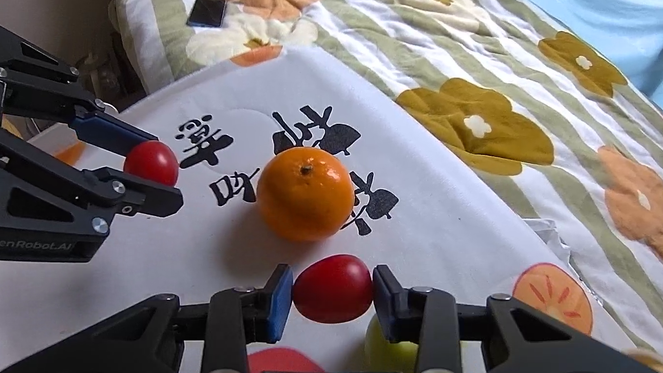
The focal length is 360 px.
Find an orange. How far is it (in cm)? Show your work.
Pixel: (306, 192)
Edge pixels: (255, 194), (354, 194)
Span in the image = 354 - 255 = 99 px
Physical span ≈ 6.1 cm
Distance = focal length × physical span / span in the image = 360 × 6.1 / 99 = 22.2 cm
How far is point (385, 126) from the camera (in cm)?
30.9
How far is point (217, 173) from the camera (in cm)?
26.3
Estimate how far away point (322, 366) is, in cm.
19.3
